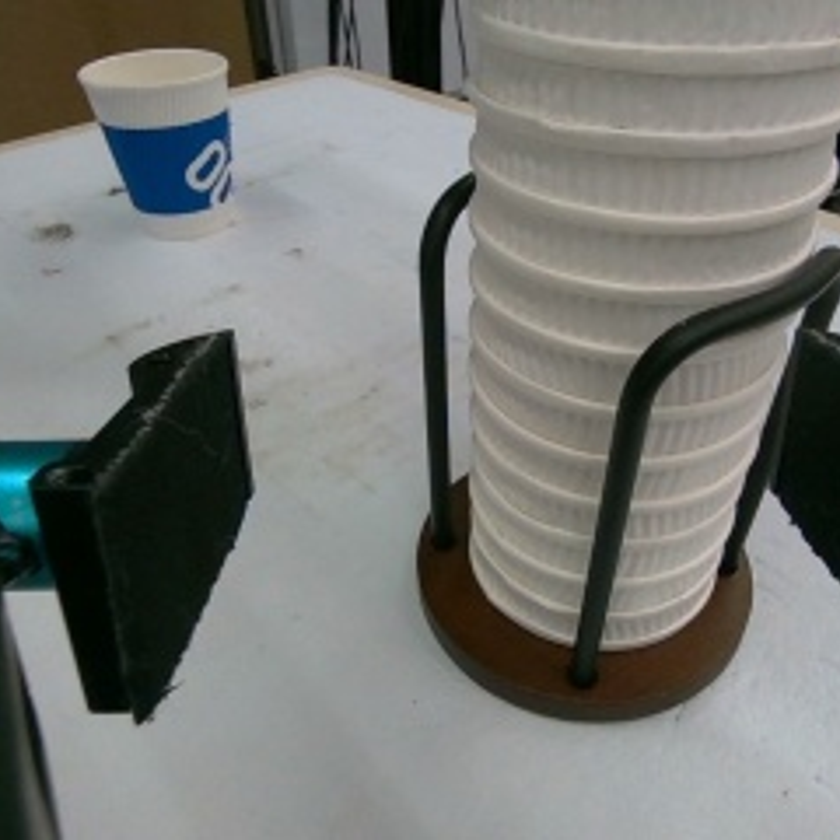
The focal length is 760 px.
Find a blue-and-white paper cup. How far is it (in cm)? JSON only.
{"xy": [155, 89], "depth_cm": 39.9}
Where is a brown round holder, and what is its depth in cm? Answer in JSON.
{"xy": [656, 673], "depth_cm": 21.1}
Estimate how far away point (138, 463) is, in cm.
7.9
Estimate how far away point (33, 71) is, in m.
1.800
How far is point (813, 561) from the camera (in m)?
0.255
